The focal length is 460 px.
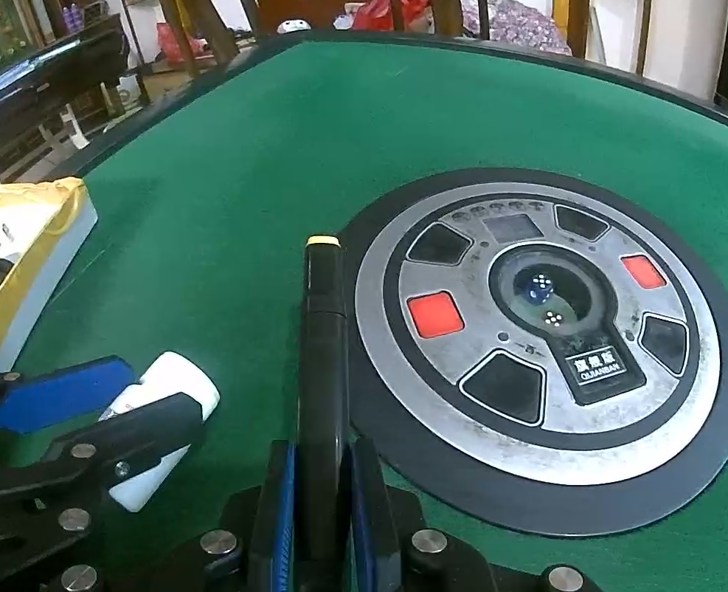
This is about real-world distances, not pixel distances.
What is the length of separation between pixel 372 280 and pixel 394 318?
0.084 ft

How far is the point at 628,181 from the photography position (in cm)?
26.1

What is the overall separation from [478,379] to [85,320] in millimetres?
197

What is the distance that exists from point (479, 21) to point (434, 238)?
1.422 m

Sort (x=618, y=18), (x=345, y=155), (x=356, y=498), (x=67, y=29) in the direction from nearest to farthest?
(x=356, y=498)
(x=345, y=155)
(x=618, y=18)
(x=67, y=29)

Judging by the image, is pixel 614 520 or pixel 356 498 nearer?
pixel 356 498

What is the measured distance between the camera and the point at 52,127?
155.5 cm

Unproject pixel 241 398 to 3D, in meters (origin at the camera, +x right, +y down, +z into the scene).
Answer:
(-0.048, 0.040, 0.172)

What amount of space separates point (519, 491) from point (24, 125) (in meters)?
1.641

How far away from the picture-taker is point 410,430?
0.511 feet

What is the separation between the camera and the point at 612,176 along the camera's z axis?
265 millimetres

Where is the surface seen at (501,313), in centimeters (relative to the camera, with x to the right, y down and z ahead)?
(5.9, 0.6, 19.0)

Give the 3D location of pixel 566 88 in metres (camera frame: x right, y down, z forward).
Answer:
(0.199, -0.202, 0.380)

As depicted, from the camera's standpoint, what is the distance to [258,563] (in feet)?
0.221

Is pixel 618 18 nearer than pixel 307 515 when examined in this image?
No

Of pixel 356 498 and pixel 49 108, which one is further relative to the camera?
pixel 49 108

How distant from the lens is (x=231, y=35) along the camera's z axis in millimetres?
961

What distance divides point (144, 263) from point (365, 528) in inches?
8.39

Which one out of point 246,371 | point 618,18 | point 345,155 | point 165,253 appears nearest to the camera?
point 246,371

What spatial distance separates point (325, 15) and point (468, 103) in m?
2.036

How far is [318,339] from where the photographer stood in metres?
0.137

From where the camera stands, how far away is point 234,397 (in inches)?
6.76

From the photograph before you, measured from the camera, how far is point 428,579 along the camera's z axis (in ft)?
0.220
